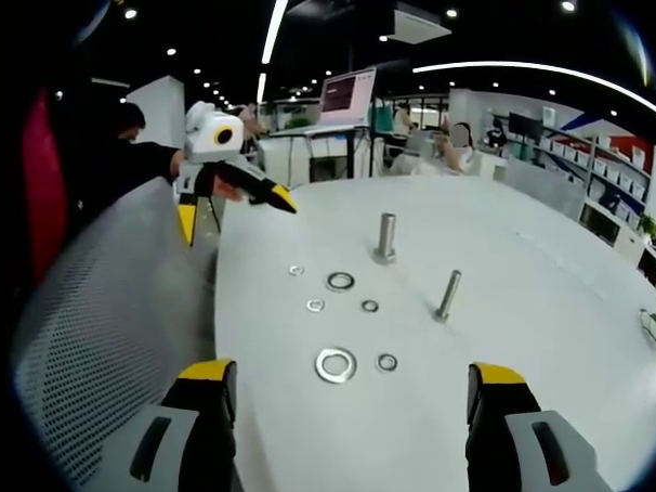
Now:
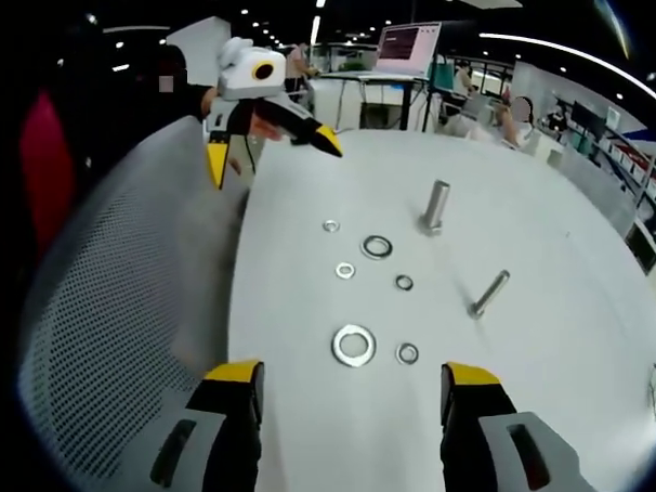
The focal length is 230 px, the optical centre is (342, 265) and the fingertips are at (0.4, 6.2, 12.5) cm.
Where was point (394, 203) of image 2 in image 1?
[349, 242]
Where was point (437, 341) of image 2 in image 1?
[413, 348]
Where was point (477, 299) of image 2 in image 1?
[439, 304]
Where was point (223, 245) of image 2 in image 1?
[199, 306]
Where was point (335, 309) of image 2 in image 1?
[311, 338]
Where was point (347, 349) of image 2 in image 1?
[330, 368]
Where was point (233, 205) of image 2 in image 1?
[202, 271]
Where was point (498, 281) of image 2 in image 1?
[452, 281]
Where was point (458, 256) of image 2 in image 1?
[415, 275]
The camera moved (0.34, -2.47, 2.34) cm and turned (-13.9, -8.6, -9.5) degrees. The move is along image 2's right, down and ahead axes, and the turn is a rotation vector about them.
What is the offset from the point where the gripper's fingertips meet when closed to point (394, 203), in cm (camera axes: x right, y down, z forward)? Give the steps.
Same point in image 1: (349, 242)
Lens distortion: too large to triangulate
Depth by eye: about 30.7 cm
Right of the camera: about 7.2 cm
Down from the camera: about -8.6 cm
Offset = (right, down, depth) - fingertips = (7.2, -8.6, 30.7) - (0.4, 6.2, 12.5) = (6.8, -14.8, 18.2) cm
If I closed now, would that point be between the fingertips? no
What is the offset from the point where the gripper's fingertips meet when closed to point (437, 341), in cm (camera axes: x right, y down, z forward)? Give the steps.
Same point in image 1: (413, 348)
Lens distortion: small
Without the rotation = (413, 348) rotated by (13.9, 8.6, 9.5) degrees = (437, 305)
Disparity in y = 305 - 341 = -36 px
Pixels from centre = 305 - 265 = 40 px
Depth = (focal length * move down - pixels from centre * move ahead) / disparity = (230 * (-2.47) - 40 * 2.34) / (-36) = (-568.1 - 93.6) / (-36) = -661.7 / (-36) = 18.4 cm
Right of the camera: about 8.4 cm
Down from the camera: about 6.8 cm
Offset = (right, down, depth) - fingertips = (8.4, 6.8, 18.4) - (0.4, 6.2, 12.5) = (8.0, 0.6, 5.9) cm
If I closed now, would that point be between the fingertips? no
